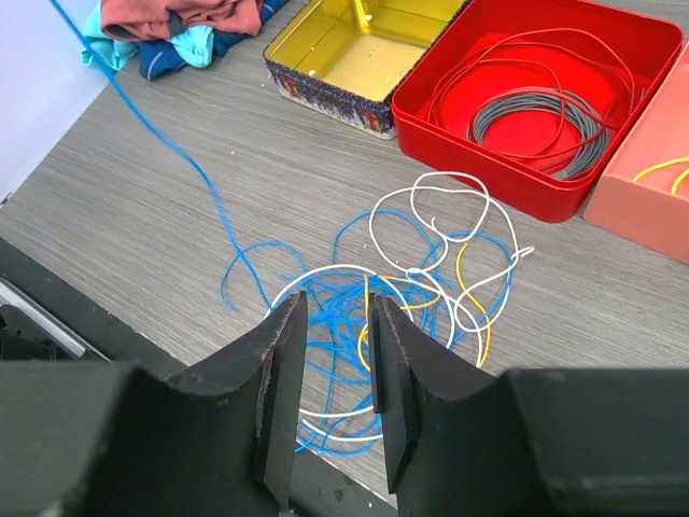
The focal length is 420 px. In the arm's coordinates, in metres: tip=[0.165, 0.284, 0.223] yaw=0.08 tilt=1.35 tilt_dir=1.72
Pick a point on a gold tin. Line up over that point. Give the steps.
Gold tin: pixel (338, 64)
Where the gripper would land: (413, 397)
Error right in the image ≈ -0.063 m
Error up in the image ≈ 0.378 m
Image right, in the arm's axes = (cos(yaw), sin(yaw)) = (cos(0.08), sin(0.08)) = (0.997, 0.080)
Image up, in the arm's axes = (-sin(yaw), cos(yaw)) = (-0.080, 0.997)
Move = error right × image right + error up × image up = -0.063 × (0.997, 0.080) + 0.378 × (-0.080, 0.997) = (-0.093, 0.372) m
Goal = tip + move = (0.165, 0.284) + (-0.093, 0.372) = (0.072, 0.656) m
Length of the move = √((-0.093)² + 0.372²) = 0.383 m
Already lined up (within 0.02 m)? 0.383 ≥ 0.02, so no
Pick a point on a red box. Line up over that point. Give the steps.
Red box: pixel (644, 42)
Where the gripper would land: (413, 397)
Error right in the image ≈ 0.224 m
Error up in the image ≈ 0.284 m
Image right, in the arm's axes = (cos(yaw), sin(yaw)) = (cos(0.08), sin(0.08)) = (0.997, 0.080)
Image up, in the arm's axes = (-sin(yaw), cos(yaw)) = (-0.080, 0.997)
Move = error right × image right + error up × image up = 0.224 × (0.997, 0.080) + 0.284 × (-0.080, 0.997) = (0.201, 0.301) m
Goal = tip + move = (0.165, 0.284) + (0.201, 0.301) = (0.366, 0.585) m
Length of the move = √(0.201² + 0.301²) = 0.362 m
Already lined up (within 0.02 m)? 0.362 ≥ 0.02, so no
